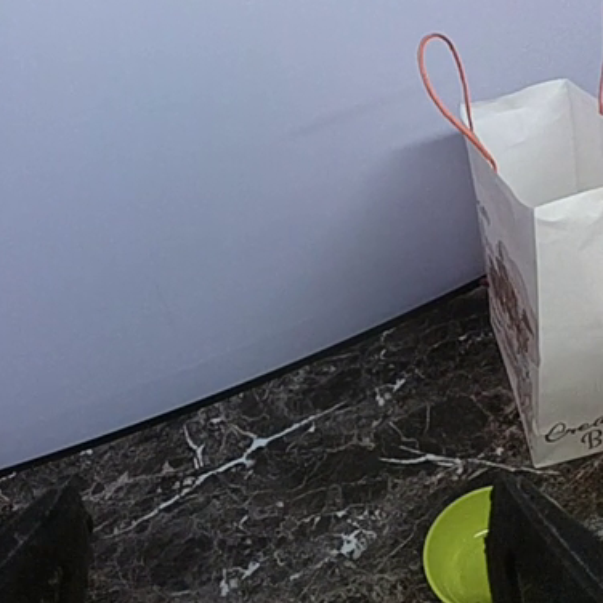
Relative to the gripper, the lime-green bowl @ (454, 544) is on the right.
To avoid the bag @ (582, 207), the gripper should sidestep left.
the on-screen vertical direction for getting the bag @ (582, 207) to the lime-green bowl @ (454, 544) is down
